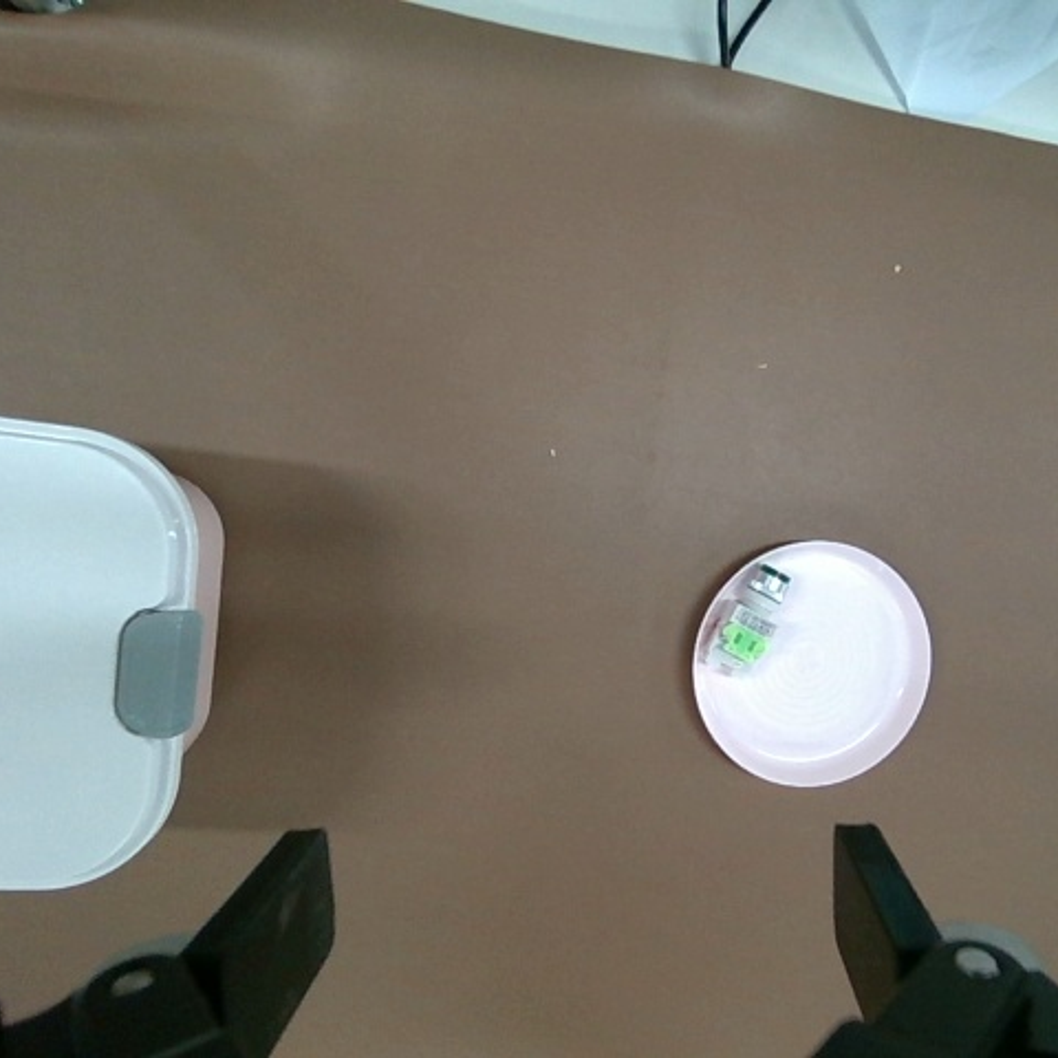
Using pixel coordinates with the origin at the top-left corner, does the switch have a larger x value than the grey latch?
yes
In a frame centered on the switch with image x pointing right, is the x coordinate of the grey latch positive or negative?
negative
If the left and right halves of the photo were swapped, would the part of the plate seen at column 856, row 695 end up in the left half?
yes
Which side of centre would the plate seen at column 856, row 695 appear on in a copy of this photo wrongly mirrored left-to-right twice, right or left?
right
